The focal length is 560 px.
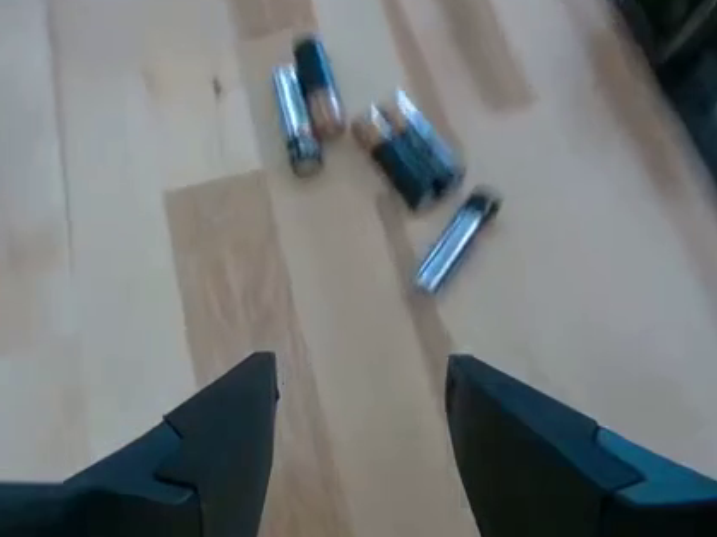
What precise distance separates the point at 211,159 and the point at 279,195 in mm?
37

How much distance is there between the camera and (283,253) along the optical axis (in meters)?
0.234

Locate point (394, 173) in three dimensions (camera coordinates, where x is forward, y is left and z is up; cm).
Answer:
(23.9, -1.5, 4.0)

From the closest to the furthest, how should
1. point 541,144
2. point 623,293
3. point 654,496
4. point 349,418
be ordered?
point 654,496
point 349,418
point 623,293
point 541,144

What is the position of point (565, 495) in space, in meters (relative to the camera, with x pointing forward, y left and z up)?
(0.067, -0.024, -0.027)

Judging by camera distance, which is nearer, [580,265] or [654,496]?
[654,496]

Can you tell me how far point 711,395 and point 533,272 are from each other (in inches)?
3.15

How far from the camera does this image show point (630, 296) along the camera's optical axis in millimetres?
233

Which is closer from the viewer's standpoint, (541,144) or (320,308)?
(320,308)

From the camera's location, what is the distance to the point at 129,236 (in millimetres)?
234

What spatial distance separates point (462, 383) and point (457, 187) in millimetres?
163

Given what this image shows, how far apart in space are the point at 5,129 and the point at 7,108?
0.46 inches

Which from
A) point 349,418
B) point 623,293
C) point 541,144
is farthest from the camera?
point 541,144

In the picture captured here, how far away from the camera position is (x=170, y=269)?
0.230 metres

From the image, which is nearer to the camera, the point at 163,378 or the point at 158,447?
the point at 158,447

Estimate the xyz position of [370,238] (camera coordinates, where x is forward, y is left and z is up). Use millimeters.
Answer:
(238, -4, 13)

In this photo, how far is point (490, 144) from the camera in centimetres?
25.6

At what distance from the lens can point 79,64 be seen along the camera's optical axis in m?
0.266

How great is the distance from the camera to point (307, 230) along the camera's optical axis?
238 millimetres

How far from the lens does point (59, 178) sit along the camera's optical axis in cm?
24.2

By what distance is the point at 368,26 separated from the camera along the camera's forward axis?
27.8 cm

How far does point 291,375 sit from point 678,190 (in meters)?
0.184

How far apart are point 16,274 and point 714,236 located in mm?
296
